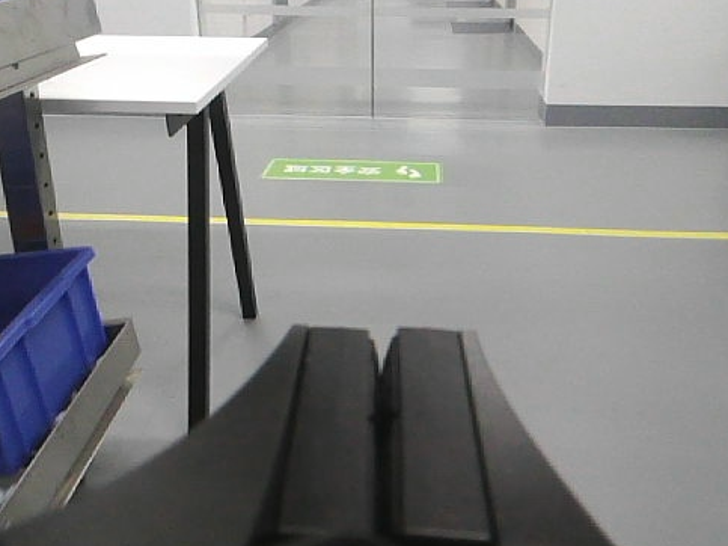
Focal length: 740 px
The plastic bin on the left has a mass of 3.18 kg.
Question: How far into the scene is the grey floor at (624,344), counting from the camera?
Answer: 1.85 metres

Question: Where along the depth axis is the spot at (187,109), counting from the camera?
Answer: 1.17 metres

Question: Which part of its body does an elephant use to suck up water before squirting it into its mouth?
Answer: An elephant uses its trunk.

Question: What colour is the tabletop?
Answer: White

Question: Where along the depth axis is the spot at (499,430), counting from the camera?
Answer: 0.10 metres

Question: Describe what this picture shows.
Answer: Black gripper fingers point into an indoor room with a table on the left, a plastic bin below it, and a line and a sign marked on the floor.

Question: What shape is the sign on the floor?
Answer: It is a long rectangle, seen at an angle.

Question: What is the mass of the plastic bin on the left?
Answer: 3.18 kg

